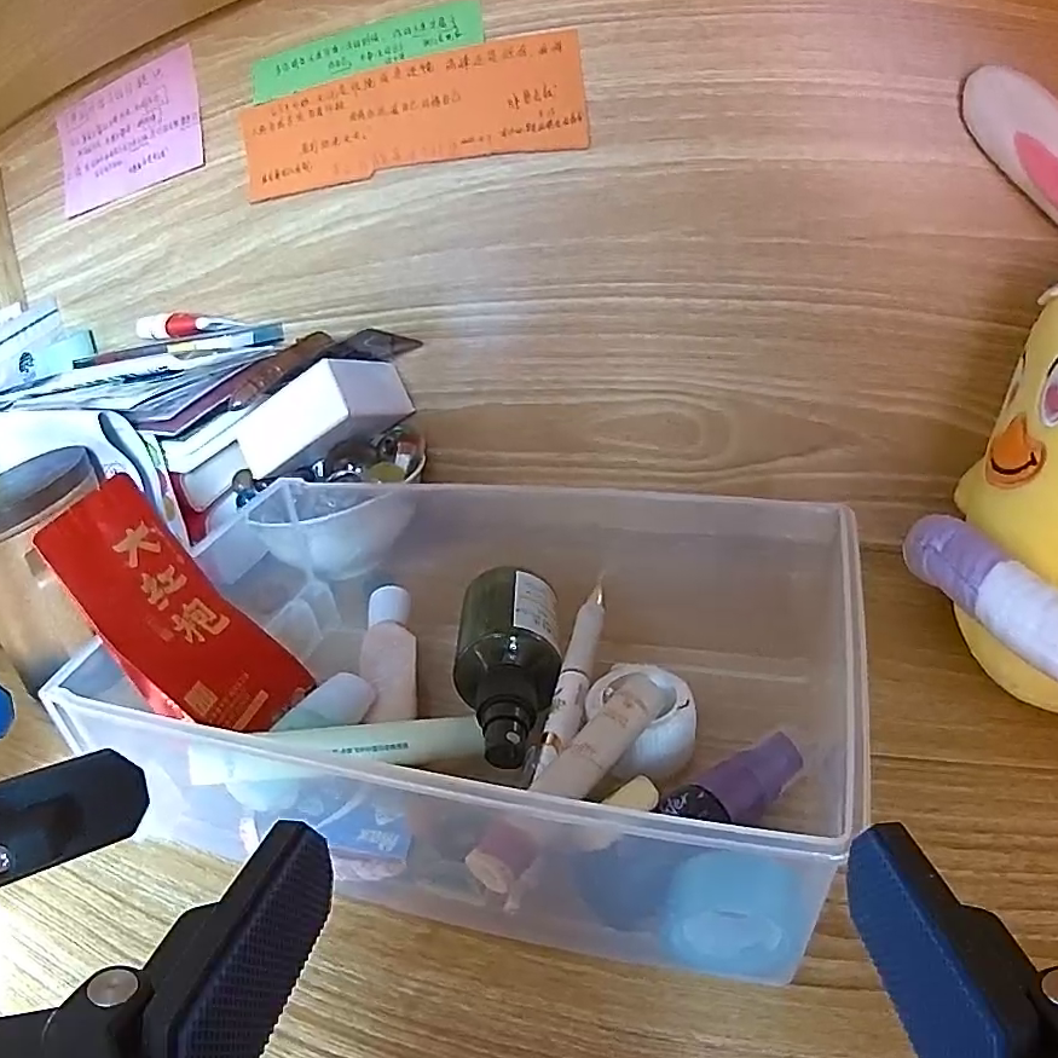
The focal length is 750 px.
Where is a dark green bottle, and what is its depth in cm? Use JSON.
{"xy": [506, 642], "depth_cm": 26.5}
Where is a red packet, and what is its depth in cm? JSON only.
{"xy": [165, 612], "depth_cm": 25.2}
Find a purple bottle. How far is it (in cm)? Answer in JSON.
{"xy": [751, 781], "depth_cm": 23.0}
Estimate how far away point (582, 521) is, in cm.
29.6
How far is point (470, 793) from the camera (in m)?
0.17
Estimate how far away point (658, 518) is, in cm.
28.6
